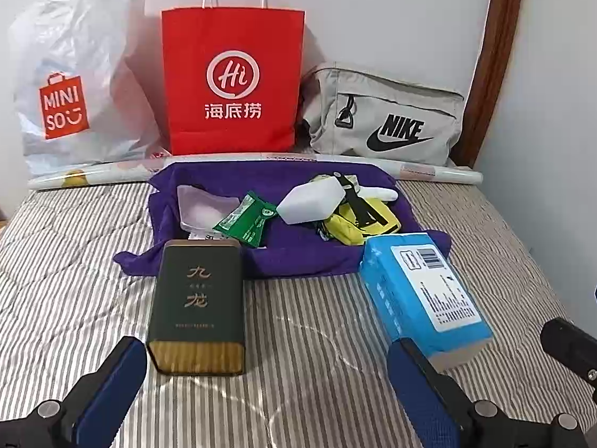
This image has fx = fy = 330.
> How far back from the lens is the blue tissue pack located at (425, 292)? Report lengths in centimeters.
29.4 cm
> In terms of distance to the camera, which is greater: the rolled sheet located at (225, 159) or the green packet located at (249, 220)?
The rolled sheet
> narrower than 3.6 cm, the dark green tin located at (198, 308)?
No
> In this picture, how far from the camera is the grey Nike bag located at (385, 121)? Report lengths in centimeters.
53.2 cm
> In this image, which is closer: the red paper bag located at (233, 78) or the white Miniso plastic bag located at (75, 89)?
The white Miniso plastic bag
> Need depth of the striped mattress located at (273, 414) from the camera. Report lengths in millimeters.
260 mm
